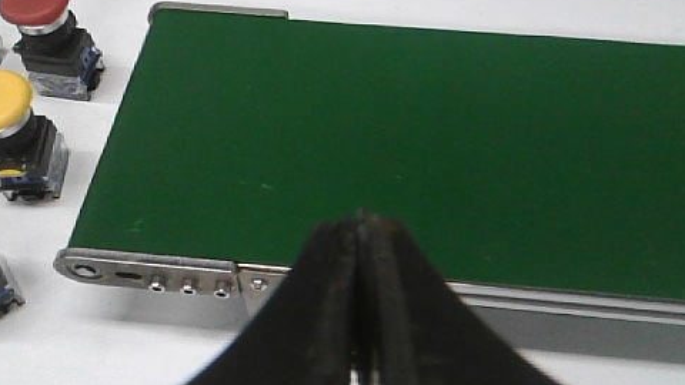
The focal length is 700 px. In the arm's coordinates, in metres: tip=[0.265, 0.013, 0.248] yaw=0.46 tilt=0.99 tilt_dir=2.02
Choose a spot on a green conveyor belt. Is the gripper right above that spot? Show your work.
Green conveyor belt: pixel (634, 170)
Spot straight below the gripper: below the image
Gap right in the image ≈ 0.144 m
Gap up in the image ≈ 0.137 m
Image right, in the arm's axes = (cos(yaw), sin(yaw)) = (cos(0.46), sin(0.46)) = (0.896, 0.444)
Image up, in the arm's axes = (-sin(yaw), cos(yaw)) = (-0.444, 0.896)
Move = gap right × image right + gap up × image up = 0.144 × (0.896, 0.444) + 0.137 × (-0.444, 0.896) = (0.068, 0.187) m
New position = tip + move = (0.265, 0.013) + (0.068, 0.187) = (0.333, 0.200) m
Length of the move = √(0.068² + 0.187²) = 0.199 m
Lined up (within 0.02 m)? 0.199 ≥ 0.02, so no
